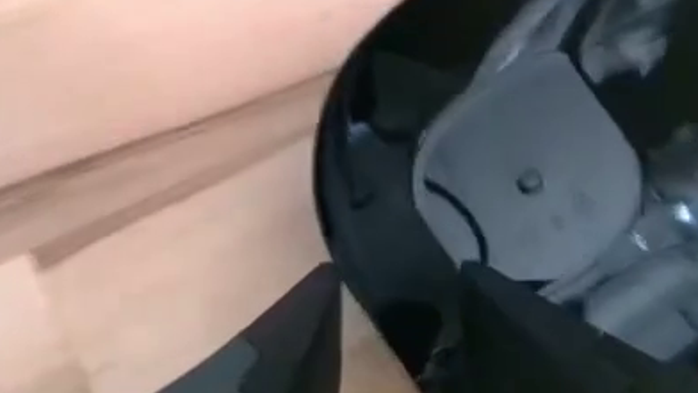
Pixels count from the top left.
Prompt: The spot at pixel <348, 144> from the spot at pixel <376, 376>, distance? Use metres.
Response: approximately 0.052 m

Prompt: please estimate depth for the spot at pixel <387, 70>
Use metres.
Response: approximately 0.099 m

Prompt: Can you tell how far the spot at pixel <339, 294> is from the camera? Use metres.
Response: approximately 0.094 m

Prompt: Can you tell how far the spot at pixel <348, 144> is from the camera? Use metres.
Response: approximately 0.099 m

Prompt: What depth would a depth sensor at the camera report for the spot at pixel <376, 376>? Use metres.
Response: approximately 0.121 m

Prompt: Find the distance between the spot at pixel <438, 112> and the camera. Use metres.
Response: approximately 0.100 m

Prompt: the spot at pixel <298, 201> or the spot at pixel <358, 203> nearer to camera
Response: the spot at pixel <358, 203>

